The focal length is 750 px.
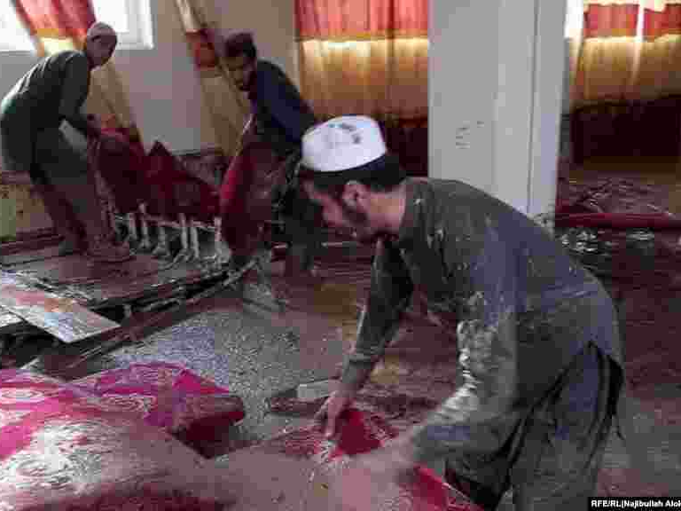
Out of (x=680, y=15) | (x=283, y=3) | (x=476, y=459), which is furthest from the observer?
(x=680, y=15)

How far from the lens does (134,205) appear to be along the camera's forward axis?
17.3 feet

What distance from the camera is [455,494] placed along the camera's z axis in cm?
184

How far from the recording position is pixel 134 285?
14.2 ft

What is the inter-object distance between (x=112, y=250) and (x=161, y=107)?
2084 mm

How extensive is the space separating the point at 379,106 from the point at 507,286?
21.8 ft

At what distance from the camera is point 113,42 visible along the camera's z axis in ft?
16.0

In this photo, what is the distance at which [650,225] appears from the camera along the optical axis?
19.4 feet

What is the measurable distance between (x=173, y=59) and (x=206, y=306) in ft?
10.2

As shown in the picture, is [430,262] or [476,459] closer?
[430,262]

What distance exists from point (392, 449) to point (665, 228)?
5051 millimetres

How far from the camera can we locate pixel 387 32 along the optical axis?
7.78 metres

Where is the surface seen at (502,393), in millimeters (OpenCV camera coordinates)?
(310, 264, 1456)

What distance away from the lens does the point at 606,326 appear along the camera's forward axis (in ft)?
5.48

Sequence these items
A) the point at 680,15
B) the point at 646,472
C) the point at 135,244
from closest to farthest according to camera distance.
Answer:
1. the point at 646,472
2. the point at 135,244
3. the point at 680,15

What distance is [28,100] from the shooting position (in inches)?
186

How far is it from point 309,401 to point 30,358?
149cm

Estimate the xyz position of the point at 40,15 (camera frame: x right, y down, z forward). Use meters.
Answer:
(-2.25, -1.80, 5.58)

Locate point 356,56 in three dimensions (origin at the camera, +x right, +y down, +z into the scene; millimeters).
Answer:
(166, -2030, 7694)

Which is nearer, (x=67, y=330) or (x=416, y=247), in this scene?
(x=416, y=247)

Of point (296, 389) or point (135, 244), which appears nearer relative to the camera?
point (296, 389)

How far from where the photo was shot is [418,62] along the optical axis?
8.00 meters

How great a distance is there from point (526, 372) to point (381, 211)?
1.66 ft
